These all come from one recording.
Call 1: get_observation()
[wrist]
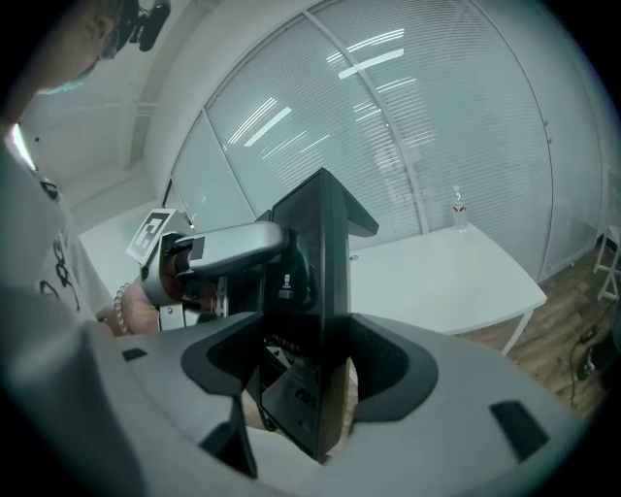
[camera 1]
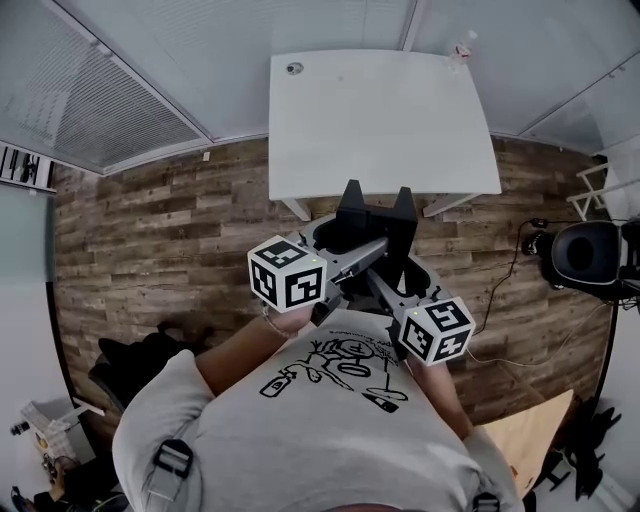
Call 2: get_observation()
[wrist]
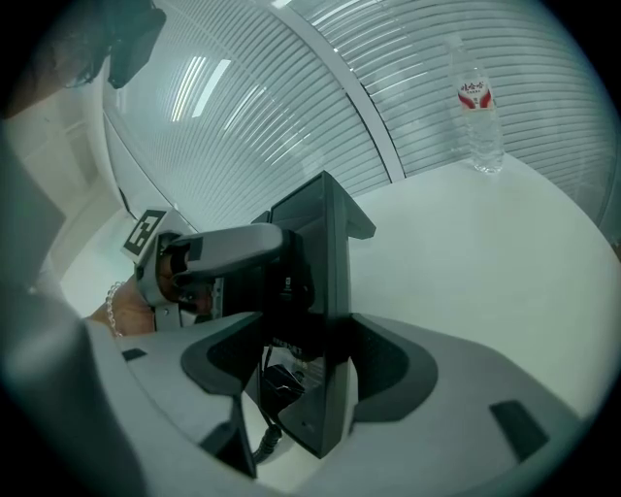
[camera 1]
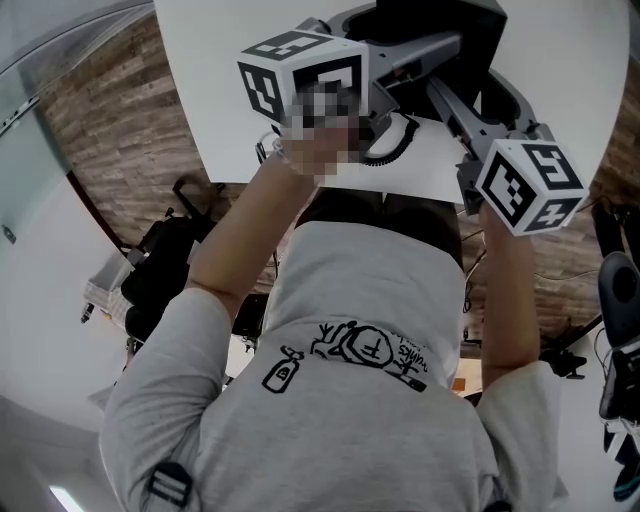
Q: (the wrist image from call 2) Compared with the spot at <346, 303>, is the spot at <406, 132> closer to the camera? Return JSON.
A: {"result": false}
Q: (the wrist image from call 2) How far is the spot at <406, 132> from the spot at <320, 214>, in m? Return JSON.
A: {"result_m": 0.338}
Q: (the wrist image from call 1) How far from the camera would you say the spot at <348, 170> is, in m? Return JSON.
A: {"result_m": 0.777}
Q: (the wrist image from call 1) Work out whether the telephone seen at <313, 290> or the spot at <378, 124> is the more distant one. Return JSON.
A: {"result": "spot at <378, 124>"}
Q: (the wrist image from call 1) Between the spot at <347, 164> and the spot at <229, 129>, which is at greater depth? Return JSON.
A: {"result": "spot at <229, 129>"}
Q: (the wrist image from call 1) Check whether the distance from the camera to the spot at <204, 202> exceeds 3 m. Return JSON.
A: {"result": false}
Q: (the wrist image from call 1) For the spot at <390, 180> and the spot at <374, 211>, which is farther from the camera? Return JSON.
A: {"result": "spot at <374, 211>"}
